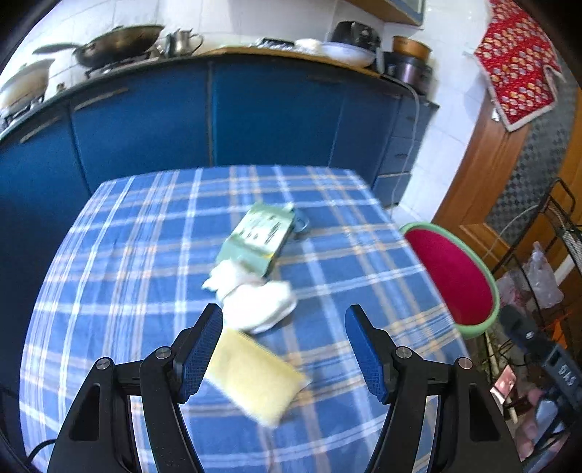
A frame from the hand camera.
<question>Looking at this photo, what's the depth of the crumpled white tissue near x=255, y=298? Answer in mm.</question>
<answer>~181 millimetres</answer>
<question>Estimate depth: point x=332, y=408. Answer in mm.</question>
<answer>~150 millimetres</answer>
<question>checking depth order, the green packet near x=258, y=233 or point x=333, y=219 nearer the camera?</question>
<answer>the green packet near x=258, y=233</answer>
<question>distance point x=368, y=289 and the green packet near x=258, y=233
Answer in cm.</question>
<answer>~14.0 centimetres</answer>
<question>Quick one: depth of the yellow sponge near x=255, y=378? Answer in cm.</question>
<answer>~14.6 centimetres</answer>
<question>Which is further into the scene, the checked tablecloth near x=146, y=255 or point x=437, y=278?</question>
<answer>point x=437, y=278</answer>
